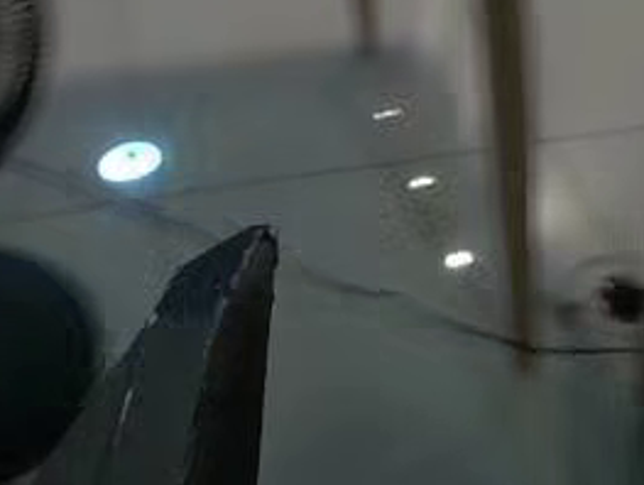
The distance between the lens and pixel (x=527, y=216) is 1017 mm.
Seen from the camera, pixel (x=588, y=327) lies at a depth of 1290 mm.
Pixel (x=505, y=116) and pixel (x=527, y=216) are 127 mm apart.
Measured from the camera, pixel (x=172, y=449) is 80 mm away.
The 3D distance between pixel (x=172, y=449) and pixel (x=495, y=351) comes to 1200 mm.
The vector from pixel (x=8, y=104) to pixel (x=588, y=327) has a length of 782 mm.
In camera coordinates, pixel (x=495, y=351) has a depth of 1251 mm.
